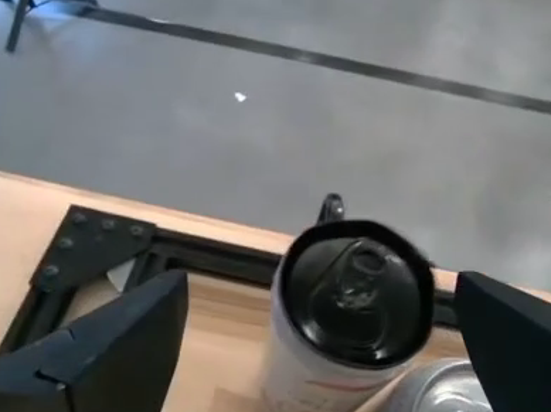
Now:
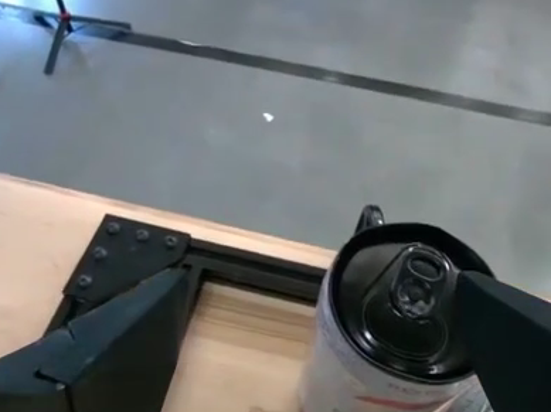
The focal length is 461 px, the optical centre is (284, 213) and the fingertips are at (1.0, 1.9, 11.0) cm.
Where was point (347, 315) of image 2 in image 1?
[295, 308]
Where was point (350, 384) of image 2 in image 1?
[300, 370]
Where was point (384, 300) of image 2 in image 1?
[330, 293]
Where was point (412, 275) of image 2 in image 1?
[357, 269]
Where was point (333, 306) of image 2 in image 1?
[283, 300]
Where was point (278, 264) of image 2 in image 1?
[242, 251]
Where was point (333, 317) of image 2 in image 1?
[282, 310]
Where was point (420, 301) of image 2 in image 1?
[362, 293]
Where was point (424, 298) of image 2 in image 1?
[367, 290]
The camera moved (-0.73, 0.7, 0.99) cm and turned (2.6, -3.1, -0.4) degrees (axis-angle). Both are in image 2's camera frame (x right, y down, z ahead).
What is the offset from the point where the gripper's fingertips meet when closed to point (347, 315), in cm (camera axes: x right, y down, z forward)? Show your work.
Match in image 1: (295, 308)
Lens distortion: small
With the camera's turn undone = (295, 308) rotated by (-2.6, 3.1, 0.4) degrees = (320, 330)
Parallax in x = 320 - 347 = -27 px
Pixels from centre = 320 - 284 = 36 px
Depth = (focal length × move right - pixels from centre × move ahead) / parallax = (461 × (-0.73) - 36 × 0.99) / (-27) = (-336.53 - 35.64) / (-27) = -372.17 / (-27) = 13.8 cm
Right of the camera = (x - centre x) × depth / focal length = (347 - 284) × 13.8 / 461 = 1.9 cm
Down from the camera = (y - centre y) × depth / focal length = (315 - 213) × 13.8 / 461 = 3.1 cm
Offset = (right, down, depth) - fingertips = (1.9, 3.1, 13.8) - (1.0, 1.9, 11.0) = (0.9, 1.2, 2.8) cm
Would the fingertips close on that exact spot? no
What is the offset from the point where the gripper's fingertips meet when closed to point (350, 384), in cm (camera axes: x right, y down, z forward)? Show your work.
Match in image 1: (300, 370)
Lens distortion: small
With the camera's turn undone = (300, 370) rotated by (-2.6, 3.1, 0.4) degrees = (324, 395)
Parallax in x = 324 - 350 = -26 px
Pixels from centre = 324 - 284 = 40 px
Depth = (focal length × move right - pixels from centre × move ahead) / parallax = (461 × (-0.73) - 40 × 0.99) / (-26) = (-336.53 - 39.6) / (-26) = -376.13 / (-26) = 14.5 cm
Right of the camera = (x - centre x) × depth / focal length = (350 - 284) × 14.5 / 461 = 2.1 cm
Down from the camera = (y - centre y) × depth / focal length = (384 - 213) × 14.5 / 461 = 5.4 cm
Offset = (right, down, depth) - fingertips = (2.1, 5.4, 14.5) - (1.0, 1.9, 11.0) = (1.1, 3.5, 3.5) cm
Would the fingertips close on that exact spot? no
